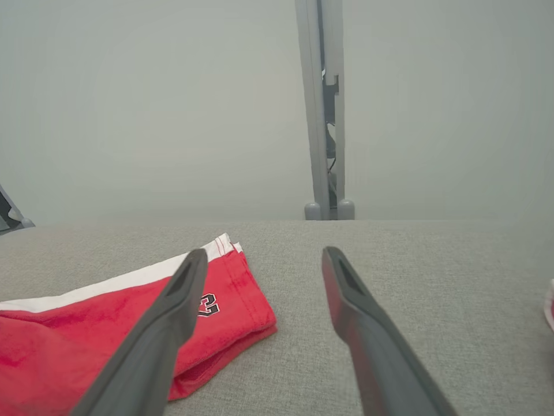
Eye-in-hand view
Input: Please report how much more distance separates the camera from the spot at <490, 83> than from the spot at <420, 289>.
a: 96.7cm
b: 22.9cm
c: 59.9cm
d: 37.1cm
Output: b: 22.9cm
Input: Which object has the greater depth, the spot at <238, 66> or the spot at <367, 267>?
a: the spot at <238, 66>
b: the spot at <367, 267>
Output: a: the spot at <238, 66>
Input: distance from camera to the spot at <508, 188>?
a: 55.8cm
b: 87.1cm
Output: a: 55.8cm
Input: From where this photo was taken, how far away is the spot at <265, 281>?
a: 19.2cm
b: 29.3cm
Output: b: 29.3cm
Input: Range to the spot at <413, 314>?
a: 12.1cm
b: 45.3cm
c: 23.4cm
d: 6.2cm
Output: c: 23.4cm
